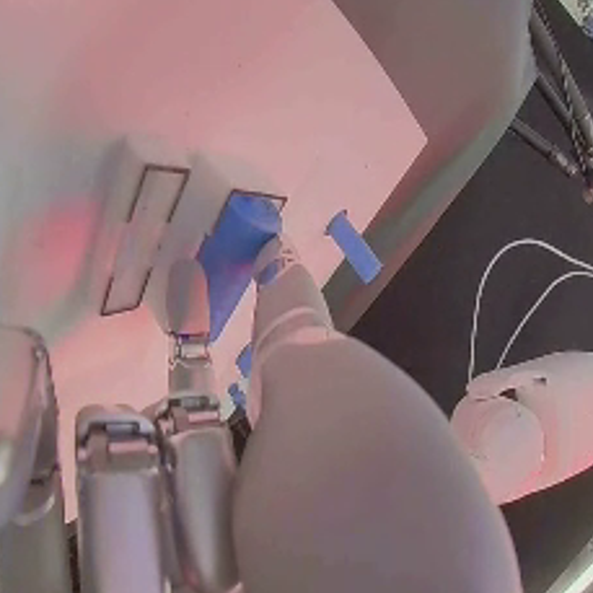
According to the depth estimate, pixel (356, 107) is 0.179m from the camera.
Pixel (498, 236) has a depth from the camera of 0.643m.
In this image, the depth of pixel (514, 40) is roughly 0.298m.
